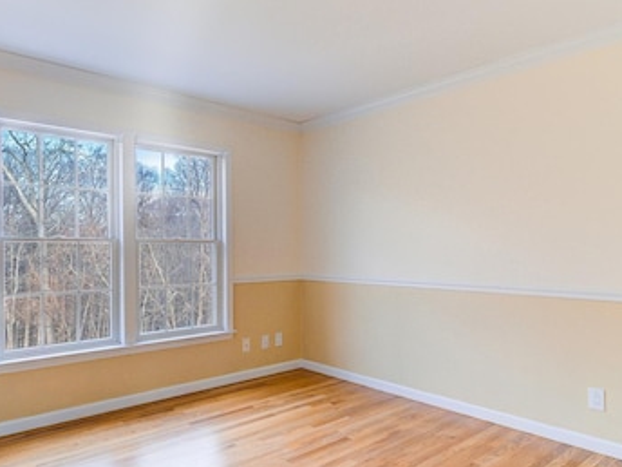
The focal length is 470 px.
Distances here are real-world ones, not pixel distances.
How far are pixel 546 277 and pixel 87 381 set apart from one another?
320 cm

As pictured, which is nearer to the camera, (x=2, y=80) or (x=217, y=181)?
(x=2, y=80)

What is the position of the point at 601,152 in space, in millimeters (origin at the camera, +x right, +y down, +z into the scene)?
(1685, -461, 2820)

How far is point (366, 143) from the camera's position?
13.6 ft

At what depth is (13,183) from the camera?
308 centimetres

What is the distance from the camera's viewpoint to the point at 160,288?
379cm

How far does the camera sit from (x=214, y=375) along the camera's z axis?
402 cm

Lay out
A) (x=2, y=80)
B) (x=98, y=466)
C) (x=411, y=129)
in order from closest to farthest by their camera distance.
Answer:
1. (x=98, y=466)
2. (x=2, y=80)
3. (x=411, y=129)

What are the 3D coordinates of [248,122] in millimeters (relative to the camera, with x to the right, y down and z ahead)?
(-577, -1006, 4331)

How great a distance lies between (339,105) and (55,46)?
7.28ft

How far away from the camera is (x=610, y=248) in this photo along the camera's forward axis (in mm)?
2774

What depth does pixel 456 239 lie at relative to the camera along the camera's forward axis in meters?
3.51

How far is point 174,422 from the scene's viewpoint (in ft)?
10.4

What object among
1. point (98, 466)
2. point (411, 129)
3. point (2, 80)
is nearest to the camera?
point (98, 466)

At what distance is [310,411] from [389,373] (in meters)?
0.85

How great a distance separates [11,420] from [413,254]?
306cm

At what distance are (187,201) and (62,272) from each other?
45.2 inches

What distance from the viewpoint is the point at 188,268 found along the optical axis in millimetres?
3982

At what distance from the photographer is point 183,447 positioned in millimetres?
2751

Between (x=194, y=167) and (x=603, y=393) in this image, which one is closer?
(x=603, y=393)

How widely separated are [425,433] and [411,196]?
1767 mm

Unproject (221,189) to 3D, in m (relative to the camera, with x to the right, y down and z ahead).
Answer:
(-0.80, -0.38, 4.18)
